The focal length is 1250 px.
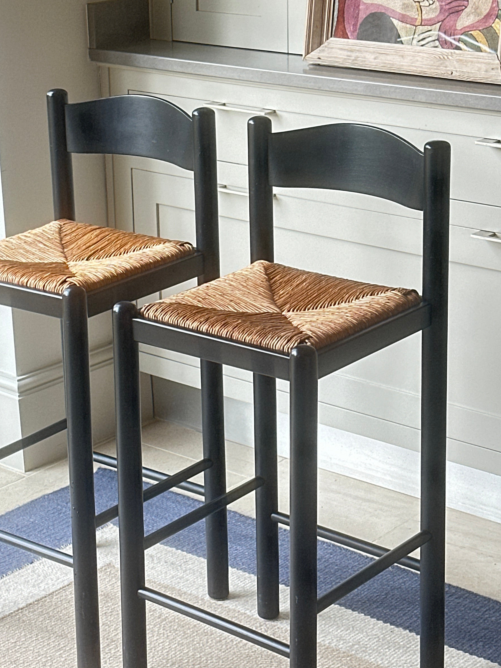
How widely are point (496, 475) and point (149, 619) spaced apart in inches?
33.7

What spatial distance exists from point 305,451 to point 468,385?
93cm

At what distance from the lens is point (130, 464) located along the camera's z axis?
2165 mm

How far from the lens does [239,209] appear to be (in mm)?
3030

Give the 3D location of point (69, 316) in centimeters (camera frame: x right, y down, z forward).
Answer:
(-32, -3, 219)

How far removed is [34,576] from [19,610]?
0.13 m

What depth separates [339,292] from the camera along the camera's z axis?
222 cm

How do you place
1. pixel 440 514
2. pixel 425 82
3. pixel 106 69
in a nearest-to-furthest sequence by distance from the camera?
pixel 440 514
pixel 425 82
pixel 106 69

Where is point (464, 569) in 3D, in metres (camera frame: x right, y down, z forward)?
(0.46, 0.51, 2.73)

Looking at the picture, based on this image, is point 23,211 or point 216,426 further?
point 23,211

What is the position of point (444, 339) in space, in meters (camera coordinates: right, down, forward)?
(0.34, 0.01, 2.21)

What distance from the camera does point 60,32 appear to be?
10.1 feet

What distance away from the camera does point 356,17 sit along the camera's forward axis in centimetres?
284

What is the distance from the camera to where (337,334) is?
202 centimetres

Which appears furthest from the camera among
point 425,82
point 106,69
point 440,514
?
point 106,69

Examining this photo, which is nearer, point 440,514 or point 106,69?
point 440,514

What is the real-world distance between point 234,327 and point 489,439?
0.97 m

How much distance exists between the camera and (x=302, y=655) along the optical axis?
2.03 metres

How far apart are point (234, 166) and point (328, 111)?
0.31 meters

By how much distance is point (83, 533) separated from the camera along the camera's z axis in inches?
90.6

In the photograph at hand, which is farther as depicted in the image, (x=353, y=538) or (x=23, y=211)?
(x=23, y=211)

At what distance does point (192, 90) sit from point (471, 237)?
817 millimetres

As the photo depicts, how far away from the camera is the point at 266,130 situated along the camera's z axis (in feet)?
7.64
